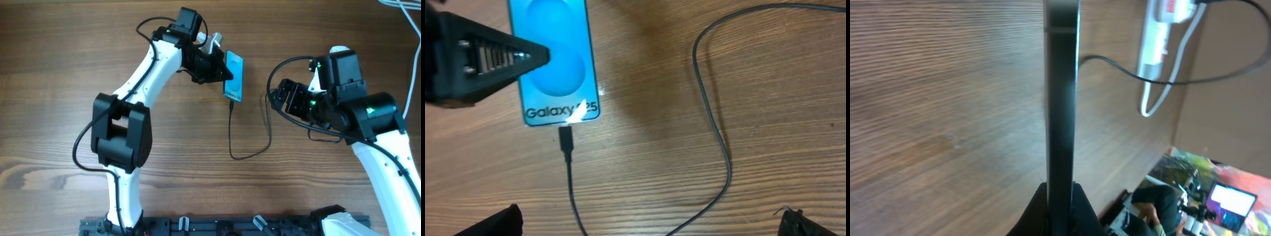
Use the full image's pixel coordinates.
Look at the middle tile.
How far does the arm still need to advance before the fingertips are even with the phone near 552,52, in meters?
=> 0.177 m forward.
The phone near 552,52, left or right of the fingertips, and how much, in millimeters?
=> Looks like 92 mm left.
